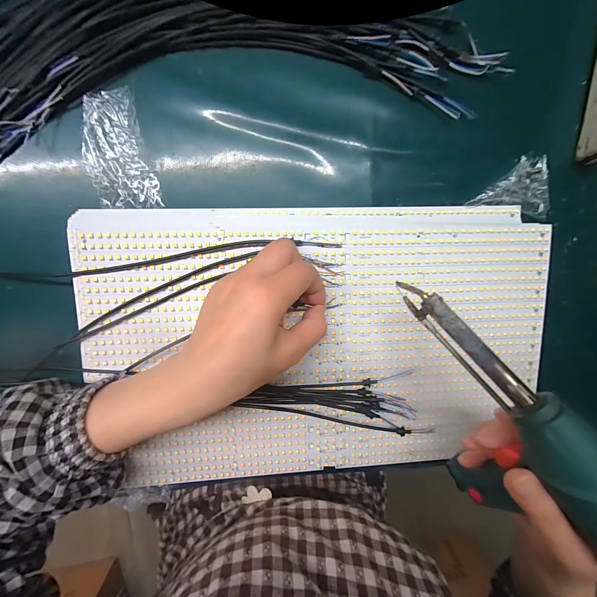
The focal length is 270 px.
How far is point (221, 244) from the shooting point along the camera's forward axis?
23.5 cm

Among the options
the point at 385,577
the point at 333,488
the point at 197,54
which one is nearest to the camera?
the point at 385,577

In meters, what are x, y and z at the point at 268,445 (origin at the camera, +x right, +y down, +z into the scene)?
(-0.028, 0.141, 0.262)

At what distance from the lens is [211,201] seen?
25.5 cm

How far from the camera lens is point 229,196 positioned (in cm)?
25.6

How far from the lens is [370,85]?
0.798 ft

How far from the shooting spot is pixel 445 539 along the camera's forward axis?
1.069 meters

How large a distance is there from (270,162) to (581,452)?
293 mm

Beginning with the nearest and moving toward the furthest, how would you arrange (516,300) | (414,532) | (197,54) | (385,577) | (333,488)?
(385,577) < (197,54) < (516,300) < (333,488) < (414,532)

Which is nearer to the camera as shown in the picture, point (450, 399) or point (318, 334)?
point (318, 334)

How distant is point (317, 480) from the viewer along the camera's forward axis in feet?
1.037

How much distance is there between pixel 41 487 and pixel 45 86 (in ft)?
0.967

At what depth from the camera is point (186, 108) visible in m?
0.239

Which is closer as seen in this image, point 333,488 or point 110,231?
point 110,231

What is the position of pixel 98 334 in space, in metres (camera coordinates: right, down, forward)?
(-0.171, 0.031, 0.233)

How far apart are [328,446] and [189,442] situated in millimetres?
132

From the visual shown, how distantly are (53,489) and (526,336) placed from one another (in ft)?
1.303

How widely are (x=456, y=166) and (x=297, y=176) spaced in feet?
0.523

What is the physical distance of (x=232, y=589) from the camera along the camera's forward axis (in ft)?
0.551

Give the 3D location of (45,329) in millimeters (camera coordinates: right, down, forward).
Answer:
(-289, 36, 311)

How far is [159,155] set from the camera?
241mm

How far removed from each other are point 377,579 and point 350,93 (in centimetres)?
38.3
